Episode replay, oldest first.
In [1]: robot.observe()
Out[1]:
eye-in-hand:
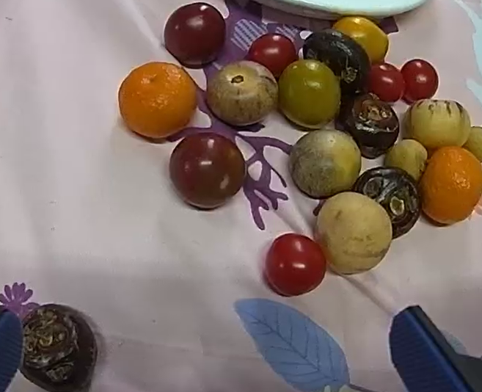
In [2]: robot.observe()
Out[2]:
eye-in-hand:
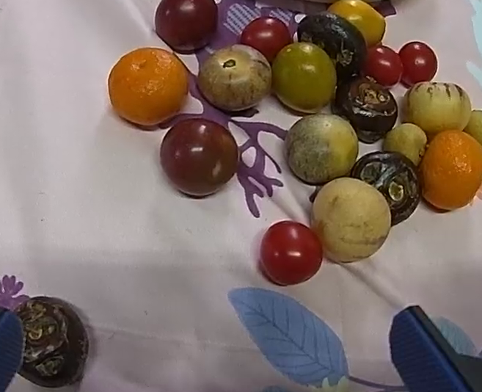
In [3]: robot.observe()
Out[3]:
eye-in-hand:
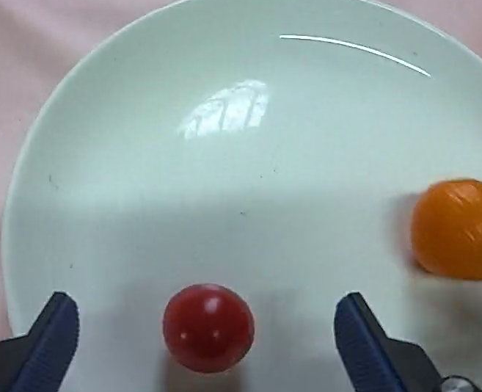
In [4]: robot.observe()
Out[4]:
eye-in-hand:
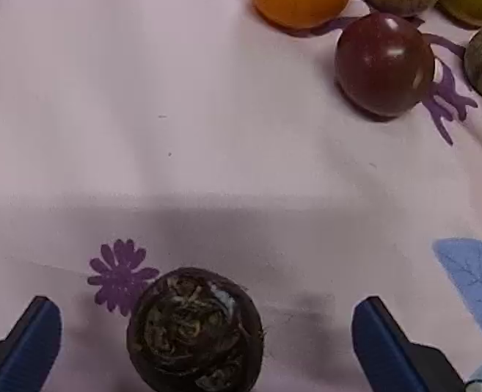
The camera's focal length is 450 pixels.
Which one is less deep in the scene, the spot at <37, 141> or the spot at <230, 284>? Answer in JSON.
{"result": "spot at <230, 284>"}
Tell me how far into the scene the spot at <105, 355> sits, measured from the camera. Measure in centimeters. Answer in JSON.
{"result_cm": 13.6}
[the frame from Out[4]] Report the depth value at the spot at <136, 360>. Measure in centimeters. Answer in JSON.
{"result_cm": 12.3}
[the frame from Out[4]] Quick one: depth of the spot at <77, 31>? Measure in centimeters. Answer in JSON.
{"result_cm": 17.5}
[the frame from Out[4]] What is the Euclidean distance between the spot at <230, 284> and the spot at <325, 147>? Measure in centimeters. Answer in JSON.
{"result_cm": 6.6}
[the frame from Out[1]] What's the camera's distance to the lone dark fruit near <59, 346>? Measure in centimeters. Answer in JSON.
{"result_cm": 18.7}
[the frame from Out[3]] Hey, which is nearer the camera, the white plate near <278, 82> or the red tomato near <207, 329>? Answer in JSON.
{"result": "red tomato"}
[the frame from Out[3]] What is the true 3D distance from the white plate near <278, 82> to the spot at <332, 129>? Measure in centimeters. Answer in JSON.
{"result_cm": 3.6}
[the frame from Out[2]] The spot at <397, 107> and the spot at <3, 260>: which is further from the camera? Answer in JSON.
{"result": "spot at <397, 107>"}
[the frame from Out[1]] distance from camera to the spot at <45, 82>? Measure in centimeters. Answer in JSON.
{"result_cm": 26.4}
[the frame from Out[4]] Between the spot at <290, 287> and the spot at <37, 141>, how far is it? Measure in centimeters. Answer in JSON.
{"result_cm": 10.7}
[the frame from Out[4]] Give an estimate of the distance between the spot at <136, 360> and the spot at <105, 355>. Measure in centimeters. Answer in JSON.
{"result_cm": 2.0}
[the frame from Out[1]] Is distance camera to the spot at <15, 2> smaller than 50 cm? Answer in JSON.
{"result": true}
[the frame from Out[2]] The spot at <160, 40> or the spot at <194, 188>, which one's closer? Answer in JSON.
{"result": "spot at <194, 188>"}
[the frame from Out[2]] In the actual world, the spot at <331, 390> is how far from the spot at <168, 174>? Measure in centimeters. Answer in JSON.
{"result_cm": 13.8}
